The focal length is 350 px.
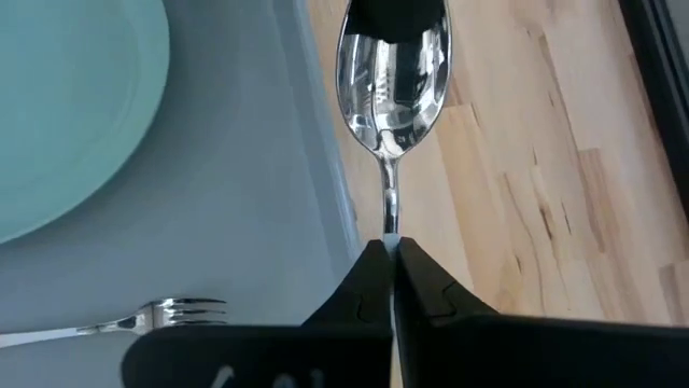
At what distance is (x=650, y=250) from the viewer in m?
0.306

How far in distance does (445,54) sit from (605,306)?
0.987 ft

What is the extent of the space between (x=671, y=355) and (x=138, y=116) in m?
0.260

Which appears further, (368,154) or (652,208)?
(652,208)

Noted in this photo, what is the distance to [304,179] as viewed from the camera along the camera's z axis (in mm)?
256

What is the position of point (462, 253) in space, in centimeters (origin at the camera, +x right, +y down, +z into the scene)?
(8.9, 4.5, 27.3)

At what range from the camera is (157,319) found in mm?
224

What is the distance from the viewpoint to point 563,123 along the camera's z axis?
31.1cm

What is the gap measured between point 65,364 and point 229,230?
12.4 centimetres

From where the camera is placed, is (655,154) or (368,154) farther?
(655,154)

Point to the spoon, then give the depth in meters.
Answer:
(393, 74), 0.094 meters

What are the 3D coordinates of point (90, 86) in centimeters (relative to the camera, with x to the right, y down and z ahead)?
(-17.6, -7.5, 23.6)

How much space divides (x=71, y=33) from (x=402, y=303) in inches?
11.57

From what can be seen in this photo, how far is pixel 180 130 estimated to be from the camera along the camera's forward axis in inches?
9.70

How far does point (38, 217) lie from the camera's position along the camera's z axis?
206mm

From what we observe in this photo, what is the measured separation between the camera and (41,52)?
9.26 inches

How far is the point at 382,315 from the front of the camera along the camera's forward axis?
0.202 ft

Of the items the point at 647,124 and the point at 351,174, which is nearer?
the point at 351,174
